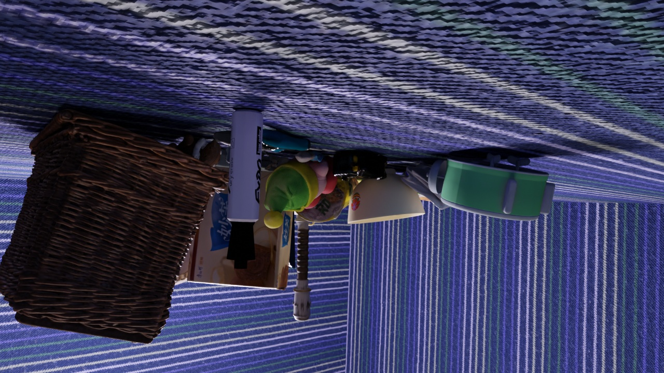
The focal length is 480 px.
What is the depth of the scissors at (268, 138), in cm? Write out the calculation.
Edge pixels: (213, 134), (310, 142)
Physical size across the view ≈ 10.2 cm
Size in pixels = √((310 - 213)² + (142 - 134)²) = 97 px
Depth = focal length · physical size / size in pixels = 480 · 10.2 / 97 = 50.5 cm
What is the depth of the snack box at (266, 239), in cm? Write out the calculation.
Edge pixels: (263, 170), (263, 288)
Physical size across the view ≈ 19.3 cm
Size in pixels = 288 - 170 = 118 px
Depth = focal length · physical size / size in pixels = 480 · 19.3 / 118 = 78.5 cm
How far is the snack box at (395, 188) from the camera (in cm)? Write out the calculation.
Edge pixels: (353, 191), (429, 191)
Physical size across the view ≈ 14.0 cm
Size in pixels = 429 - 353 = 76 px
Depth = focal length · physical size / size in pixels = 480 · 14.0 / 76 = 88.4 cm
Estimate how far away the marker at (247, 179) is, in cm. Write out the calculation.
Edge pixels: (247, 108), (241, 268)
Physical size across the view ≈ 12.8 cm
Size in pixels = √((247 - 241)² + (268 - 108)²) = 160 px
Depth = focal length · physical size / size in pixels = 480 · 12.8 / 160 = 38.4 cm
